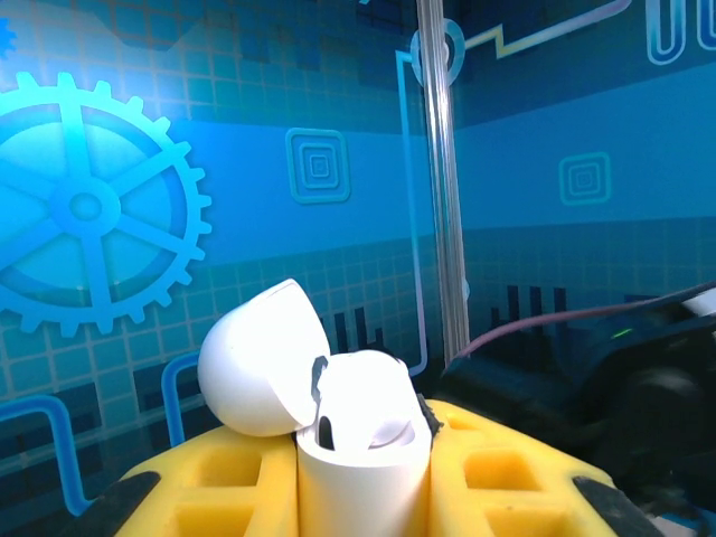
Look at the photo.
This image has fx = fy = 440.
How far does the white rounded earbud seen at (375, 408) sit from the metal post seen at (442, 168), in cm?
80.8cm.
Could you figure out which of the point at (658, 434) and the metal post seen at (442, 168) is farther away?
The metal post seen at (442, 168).
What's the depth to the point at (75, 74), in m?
0.481m.
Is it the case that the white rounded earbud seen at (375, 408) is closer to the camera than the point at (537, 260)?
Yes.
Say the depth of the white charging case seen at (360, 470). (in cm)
5.9cm.
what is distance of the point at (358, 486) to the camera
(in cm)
5.9cm.
